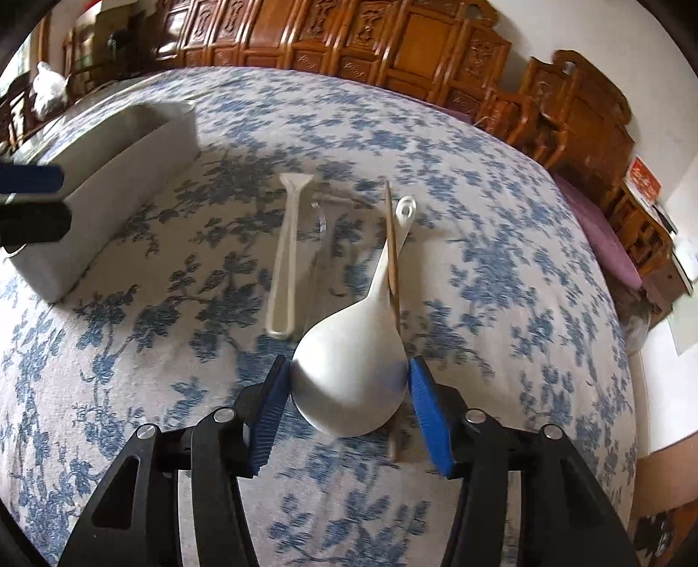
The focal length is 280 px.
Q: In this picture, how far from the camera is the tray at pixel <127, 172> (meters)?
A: 0.139
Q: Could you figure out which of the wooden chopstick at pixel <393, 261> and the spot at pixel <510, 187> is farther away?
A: spot at pixel <510, 187>
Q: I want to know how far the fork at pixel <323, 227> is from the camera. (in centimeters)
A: 19.1
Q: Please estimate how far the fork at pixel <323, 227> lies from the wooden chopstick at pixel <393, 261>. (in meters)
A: 0.059
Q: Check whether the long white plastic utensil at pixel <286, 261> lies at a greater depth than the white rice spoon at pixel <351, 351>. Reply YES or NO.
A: YES
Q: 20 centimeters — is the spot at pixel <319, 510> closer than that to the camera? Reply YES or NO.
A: YES
